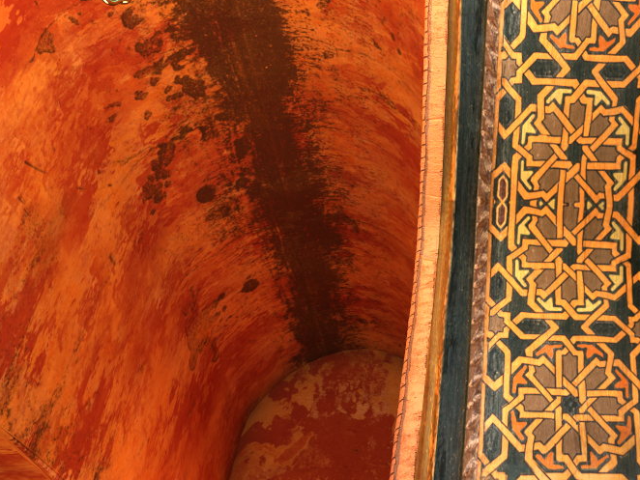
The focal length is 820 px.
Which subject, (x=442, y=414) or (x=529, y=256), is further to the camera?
(x=529, y=256)

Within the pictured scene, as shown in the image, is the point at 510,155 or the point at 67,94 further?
the point at 67,94

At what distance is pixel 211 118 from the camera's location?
18.9 feet

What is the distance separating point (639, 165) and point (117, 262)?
10.9ft

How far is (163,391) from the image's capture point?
6260mm

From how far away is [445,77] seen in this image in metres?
3.45

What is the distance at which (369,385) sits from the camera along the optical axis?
8.12 metres

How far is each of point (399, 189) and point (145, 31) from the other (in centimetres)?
198

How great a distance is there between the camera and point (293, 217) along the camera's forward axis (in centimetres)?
674

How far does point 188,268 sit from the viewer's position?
6.40 m

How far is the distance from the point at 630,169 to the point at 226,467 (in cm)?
532

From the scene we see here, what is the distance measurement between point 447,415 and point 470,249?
768mm

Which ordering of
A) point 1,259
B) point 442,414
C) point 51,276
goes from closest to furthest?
point 442,414
point 1,259
point 51,276

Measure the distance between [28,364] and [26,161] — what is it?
101 centimetres

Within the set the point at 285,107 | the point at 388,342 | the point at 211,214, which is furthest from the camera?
the point at 388,342

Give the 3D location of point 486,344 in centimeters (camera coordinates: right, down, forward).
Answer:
(66, 42, 324)

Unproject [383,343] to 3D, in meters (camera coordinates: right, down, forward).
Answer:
(0.63, 1.02, 8.19)

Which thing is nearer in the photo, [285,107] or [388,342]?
[285,107]

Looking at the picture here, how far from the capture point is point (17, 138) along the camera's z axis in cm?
444

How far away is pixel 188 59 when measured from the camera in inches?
211

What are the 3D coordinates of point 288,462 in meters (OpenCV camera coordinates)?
(-0.24, 2.04, 7.77)

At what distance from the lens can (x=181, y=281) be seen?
6379mm

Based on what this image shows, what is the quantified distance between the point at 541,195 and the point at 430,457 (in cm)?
122
